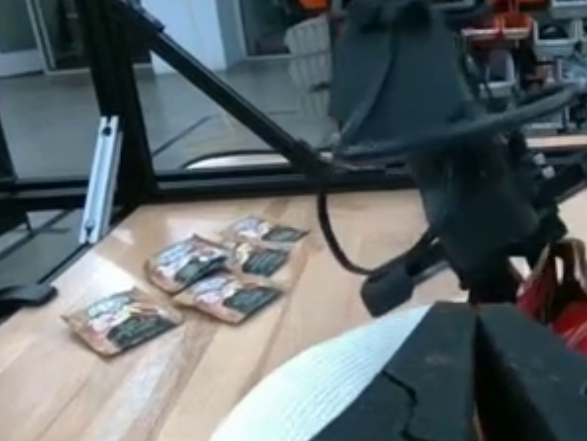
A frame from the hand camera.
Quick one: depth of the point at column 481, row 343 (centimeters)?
8.6 cm
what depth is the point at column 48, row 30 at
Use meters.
4.599 m
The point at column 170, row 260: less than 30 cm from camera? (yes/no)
no
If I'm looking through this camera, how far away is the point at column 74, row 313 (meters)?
0.557 m
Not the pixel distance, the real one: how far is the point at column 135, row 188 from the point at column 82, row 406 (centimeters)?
39.1 cm
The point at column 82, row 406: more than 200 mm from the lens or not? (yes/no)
yes
